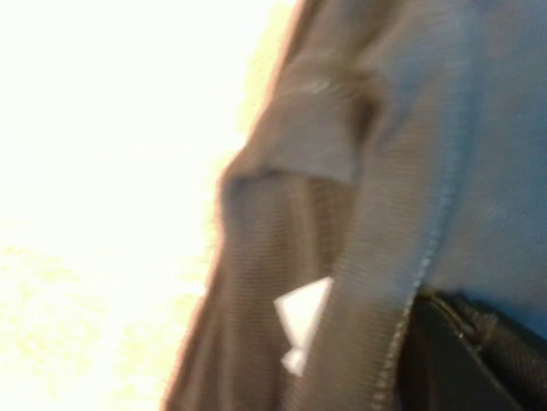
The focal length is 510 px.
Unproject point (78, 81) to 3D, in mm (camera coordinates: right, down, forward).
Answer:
(-46, -29, 119)

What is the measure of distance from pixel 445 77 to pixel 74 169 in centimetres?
9.1

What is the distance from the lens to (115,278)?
131 millimetres

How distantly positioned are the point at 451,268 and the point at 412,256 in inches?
0.58

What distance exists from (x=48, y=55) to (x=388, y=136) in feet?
0.26

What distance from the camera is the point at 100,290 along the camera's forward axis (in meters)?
0.13

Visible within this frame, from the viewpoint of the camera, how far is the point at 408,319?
0.11 m

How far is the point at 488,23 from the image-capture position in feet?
0.43

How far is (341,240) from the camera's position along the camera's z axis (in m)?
0.12

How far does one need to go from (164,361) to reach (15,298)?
0.04 metres

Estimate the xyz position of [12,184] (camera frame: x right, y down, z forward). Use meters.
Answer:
(-0.060, -0.005, 0.117)

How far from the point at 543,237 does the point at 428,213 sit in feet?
0.12

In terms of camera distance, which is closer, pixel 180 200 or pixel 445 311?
pixel 445 311

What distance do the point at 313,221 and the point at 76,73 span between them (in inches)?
2.56

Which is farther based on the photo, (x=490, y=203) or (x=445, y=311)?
(x=490, y=203)

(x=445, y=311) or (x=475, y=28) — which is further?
(x=475, y=28)

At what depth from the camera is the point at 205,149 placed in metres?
0.13

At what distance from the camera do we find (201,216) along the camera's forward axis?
13.6 cm

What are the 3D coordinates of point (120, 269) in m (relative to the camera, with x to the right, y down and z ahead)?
(-0.039, 0.016, 0.131)

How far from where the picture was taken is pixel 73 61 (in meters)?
0.12

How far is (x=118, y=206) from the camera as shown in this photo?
12.8cm
